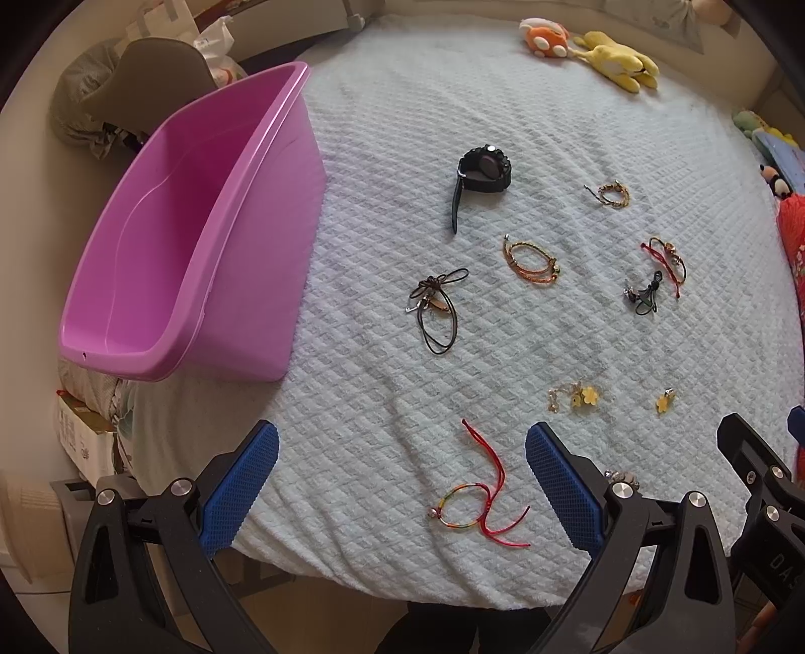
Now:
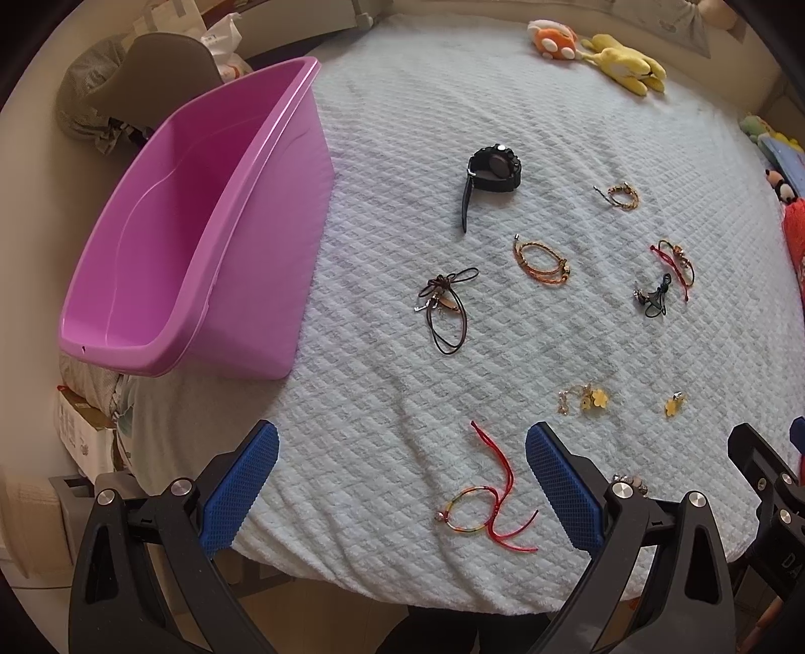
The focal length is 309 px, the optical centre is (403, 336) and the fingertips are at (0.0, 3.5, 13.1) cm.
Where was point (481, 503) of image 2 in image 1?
[473, 499]
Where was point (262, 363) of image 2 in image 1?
[259, 366]
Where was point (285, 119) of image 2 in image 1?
[277, 124]
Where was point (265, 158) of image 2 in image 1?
[258, 163]
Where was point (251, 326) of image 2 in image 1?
[247, 330]
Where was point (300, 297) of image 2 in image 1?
[294, 300]
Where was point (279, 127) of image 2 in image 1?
[271, 131]
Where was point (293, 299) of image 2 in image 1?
[287, 302]
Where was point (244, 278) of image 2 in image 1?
[239, 283]
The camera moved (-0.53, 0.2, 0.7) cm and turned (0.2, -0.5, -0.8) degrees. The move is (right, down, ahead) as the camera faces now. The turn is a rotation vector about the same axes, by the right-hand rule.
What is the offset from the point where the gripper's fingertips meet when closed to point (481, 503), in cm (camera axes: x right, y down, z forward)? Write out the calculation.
Match in image 1: (473, 499)
Lens distortion: too large to triangulate
Estimated depth ~ 24.7 cm
Right of the camera ~ 7.2 cm
Down from the camera ~ 15.3 cm
Offset = (right, down, depth) - fingertips = (7.2, 15.3, 24.7) - (0.0, 3.5, 13.1) = (7.2, 11.8, 11.6) cm
Between the fingers? no
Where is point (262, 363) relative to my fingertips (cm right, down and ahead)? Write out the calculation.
Match in image 1: (259, 366)
Lens distortion: small
Without the rotation = (259, 366) rotated by (-0.2, 0.5, 0.8) degrees = (262, 365)
Disparity in y = 365 - 363 = 2 px, too small to triangulate
Estimated depth ~ 25.2 cm
Right of the camera ~ -12.4 cm
Down from the camera ~ 2.4 cm
Offset = (right, down, depth) - fingertips = (-12.4, 2.4, 25.2) - (0.0, 3.5, 13.1) = (-12.4, -1.1, 12.1) cm
Between the fingers? no
